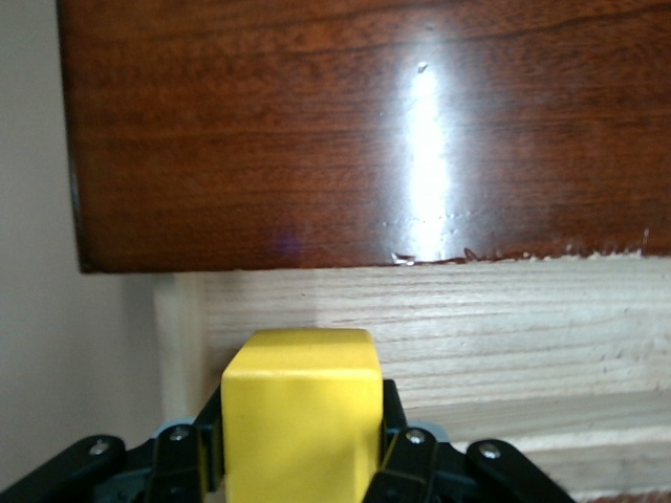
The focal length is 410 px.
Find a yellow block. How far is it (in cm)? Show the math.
Position in the image: (301, 390)
Edges: (223, 416), (381, 416)
Size in pixels = 381 - 223 = 158 px
Physical size ≈ 4.9 cm
Depth = focal length × physical size / size in pixels = 410 × 4.9 / 158 = 12.7 cm
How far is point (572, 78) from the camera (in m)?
0.146
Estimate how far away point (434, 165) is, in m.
0.144
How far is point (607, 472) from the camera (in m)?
0.196
